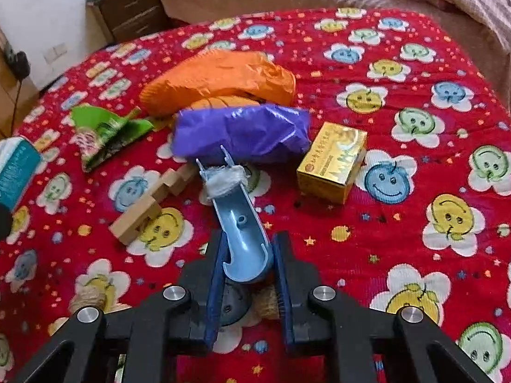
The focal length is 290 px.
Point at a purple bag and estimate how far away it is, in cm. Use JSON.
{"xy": [242, 132], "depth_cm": 15.4}
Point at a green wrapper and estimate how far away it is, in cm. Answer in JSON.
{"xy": [105, 135], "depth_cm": 21.9}
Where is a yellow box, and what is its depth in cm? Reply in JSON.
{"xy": [333, 160], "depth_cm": 14.2}
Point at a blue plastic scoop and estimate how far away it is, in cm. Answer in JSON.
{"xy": [237, 218], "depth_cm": 13.0}
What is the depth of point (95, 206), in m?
0.178
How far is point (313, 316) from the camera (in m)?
0.073
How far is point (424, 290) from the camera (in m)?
0.103
